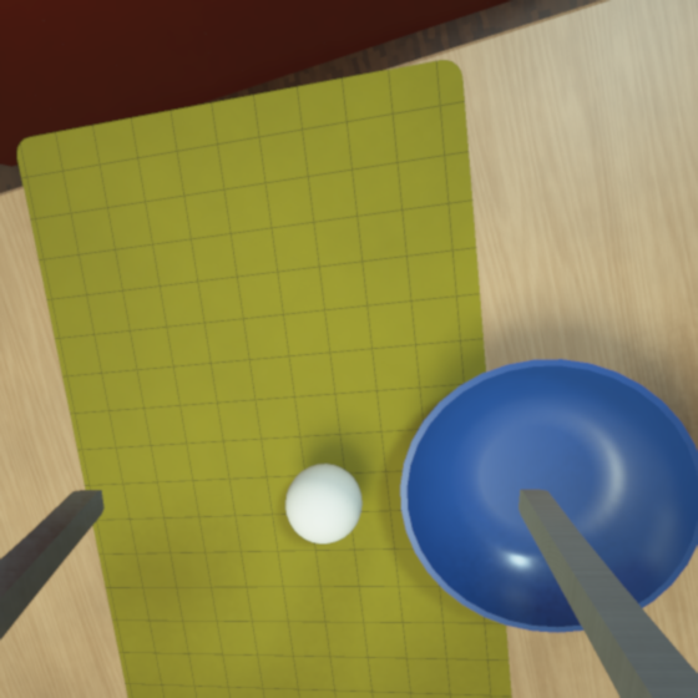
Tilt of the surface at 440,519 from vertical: 47°
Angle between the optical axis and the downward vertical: 14°
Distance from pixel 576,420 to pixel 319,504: 134 mm
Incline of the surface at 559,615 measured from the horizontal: 62°
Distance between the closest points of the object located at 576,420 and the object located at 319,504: 23 mm
